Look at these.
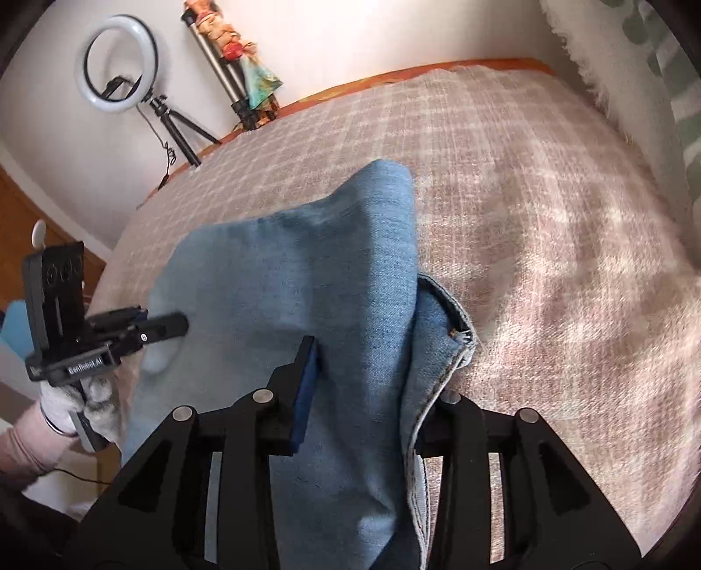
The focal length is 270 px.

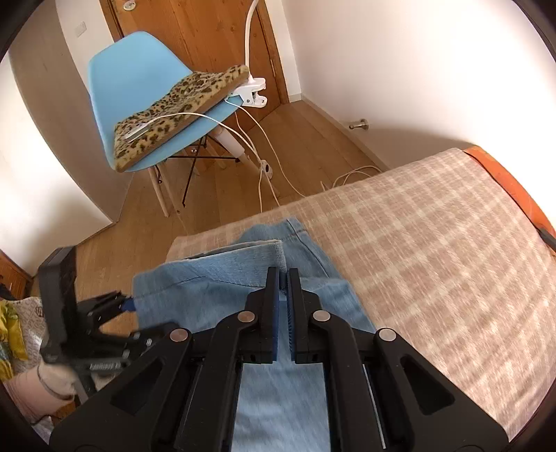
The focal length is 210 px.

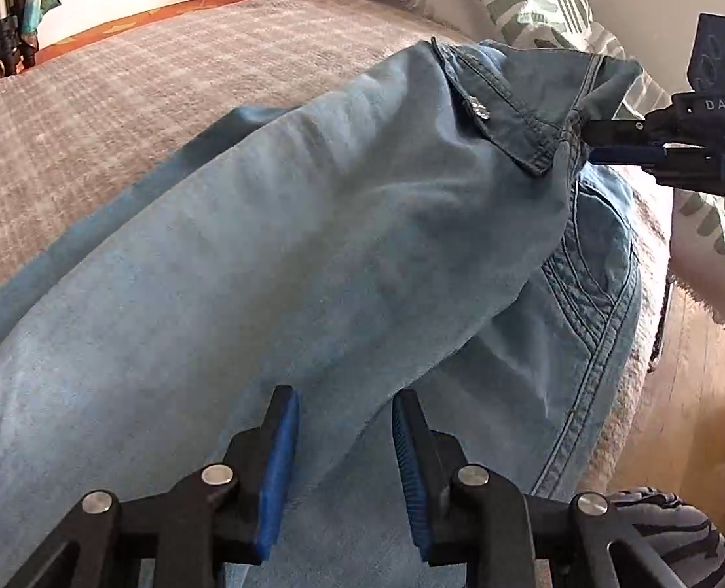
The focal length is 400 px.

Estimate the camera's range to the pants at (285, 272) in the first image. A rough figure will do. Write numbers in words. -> fifteen centimetres
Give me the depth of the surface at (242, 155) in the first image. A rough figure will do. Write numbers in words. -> thirty-eight centimetres
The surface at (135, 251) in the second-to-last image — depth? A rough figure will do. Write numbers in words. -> eighty-six centimetres
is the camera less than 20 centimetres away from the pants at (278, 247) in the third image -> yes
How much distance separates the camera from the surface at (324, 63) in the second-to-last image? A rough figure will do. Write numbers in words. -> seventy-nine centimetres
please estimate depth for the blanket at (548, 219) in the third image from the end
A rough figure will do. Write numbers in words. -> thirteen centimetres
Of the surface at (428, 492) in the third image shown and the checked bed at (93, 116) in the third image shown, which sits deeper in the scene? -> the checked bed at (93, 116) in the third image shown
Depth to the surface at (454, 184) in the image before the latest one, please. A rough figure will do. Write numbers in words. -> twenty-five centimetres
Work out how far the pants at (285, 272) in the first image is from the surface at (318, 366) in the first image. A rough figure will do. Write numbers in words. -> six centimetres
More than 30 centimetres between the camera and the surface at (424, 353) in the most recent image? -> no
